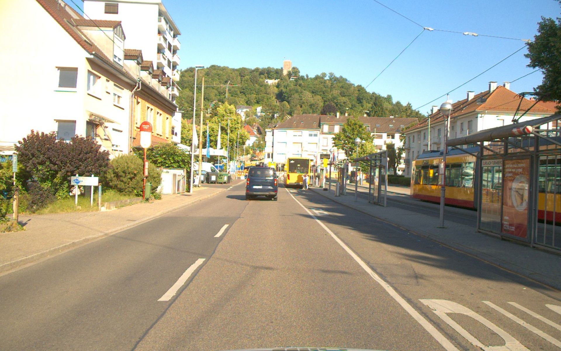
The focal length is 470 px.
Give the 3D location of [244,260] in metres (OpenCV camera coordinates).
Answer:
(-0.74, 1.51, 8.52)

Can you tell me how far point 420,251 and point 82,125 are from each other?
21.4 m

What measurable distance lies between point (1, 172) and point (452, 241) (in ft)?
33.7

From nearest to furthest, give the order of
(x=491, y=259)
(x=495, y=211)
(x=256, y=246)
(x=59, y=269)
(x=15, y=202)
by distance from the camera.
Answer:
(x=59, y=269) → (x=491, y=259) → (x=256, y=246) → (x=15, y=202) → (x=495, y=211)

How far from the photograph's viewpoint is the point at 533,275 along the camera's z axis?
7.80 meters

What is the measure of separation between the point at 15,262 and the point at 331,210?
50.0 ft

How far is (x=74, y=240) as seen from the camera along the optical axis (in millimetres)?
10531

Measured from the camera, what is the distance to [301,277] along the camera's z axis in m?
7.28

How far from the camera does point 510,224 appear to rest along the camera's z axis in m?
11.5

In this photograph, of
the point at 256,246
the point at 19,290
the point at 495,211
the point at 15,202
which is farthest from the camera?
the point at 495,211

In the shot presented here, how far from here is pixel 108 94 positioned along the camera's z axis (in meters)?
29.6

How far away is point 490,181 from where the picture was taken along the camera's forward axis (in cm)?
1284

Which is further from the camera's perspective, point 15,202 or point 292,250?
point 15,202

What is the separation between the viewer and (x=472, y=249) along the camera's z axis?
10.3m

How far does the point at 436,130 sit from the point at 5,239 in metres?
76.0

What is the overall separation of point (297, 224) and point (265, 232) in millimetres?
2417

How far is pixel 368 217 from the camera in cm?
1874

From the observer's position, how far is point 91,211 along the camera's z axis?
17629mm

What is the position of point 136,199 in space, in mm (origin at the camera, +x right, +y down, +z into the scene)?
(-6720, 1148, 21410)

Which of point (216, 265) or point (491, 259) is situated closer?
point (216, 265)

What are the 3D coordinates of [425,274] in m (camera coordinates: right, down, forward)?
(2.28, 1.57, 7.62)

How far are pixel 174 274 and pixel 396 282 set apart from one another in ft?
11.1

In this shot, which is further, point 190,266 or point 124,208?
point 124,208
